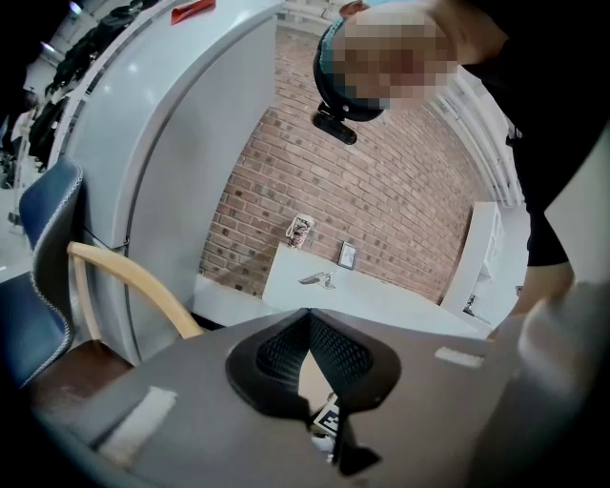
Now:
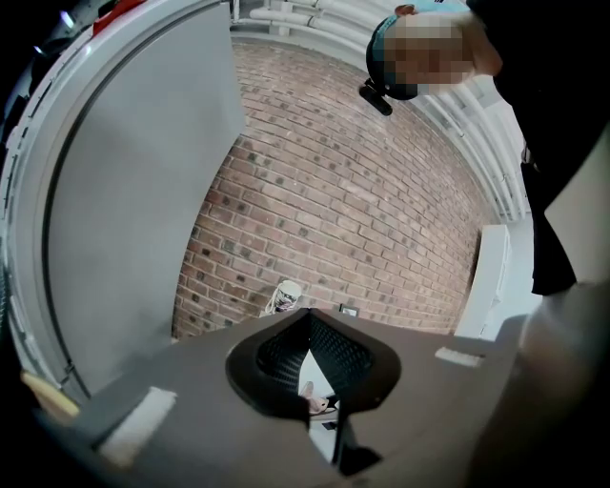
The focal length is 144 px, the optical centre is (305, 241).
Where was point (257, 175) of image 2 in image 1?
[282, 137]
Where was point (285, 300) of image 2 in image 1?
[302, 225]
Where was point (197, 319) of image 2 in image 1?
[224, 251]
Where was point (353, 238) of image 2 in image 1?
[354, 189]
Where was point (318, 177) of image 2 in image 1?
[328, 141]
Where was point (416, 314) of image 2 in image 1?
[407, 265]
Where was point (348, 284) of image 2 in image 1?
[349, 225]
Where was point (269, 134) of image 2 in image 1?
[290, 107]
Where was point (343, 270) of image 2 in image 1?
[345, 213]
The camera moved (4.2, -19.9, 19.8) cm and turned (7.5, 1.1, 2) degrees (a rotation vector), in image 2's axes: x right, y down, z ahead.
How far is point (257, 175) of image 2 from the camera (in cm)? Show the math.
In image 1: (282, 137)
Lens distortion: too large to triangulate
Estimated depth ≈ 57.6 cm
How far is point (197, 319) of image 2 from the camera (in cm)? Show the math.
In image 1: (224, 251)
Lens distortion: too large to triangulate
Estimated depth ≈ 54.7 cm
